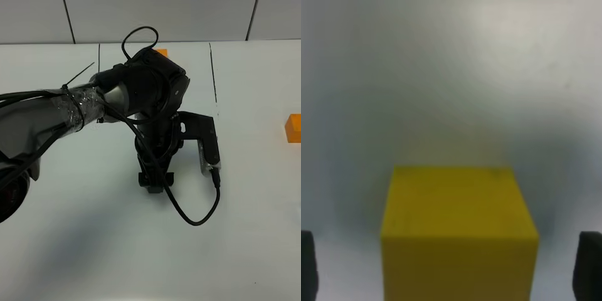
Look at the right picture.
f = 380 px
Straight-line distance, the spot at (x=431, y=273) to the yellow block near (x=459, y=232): 15 mm.
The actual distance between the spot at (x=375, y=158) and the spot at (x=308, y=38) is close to 44 mm.
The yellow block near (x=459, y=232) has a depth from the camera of 105 mm.
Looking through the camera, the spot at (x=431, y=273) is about 108 mm away.
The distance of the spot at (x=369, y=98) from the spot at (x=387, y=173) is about 29 mm.
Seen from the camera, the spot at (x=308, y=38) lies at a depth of 113 mm.
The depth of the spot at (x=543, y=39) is 116 mm.
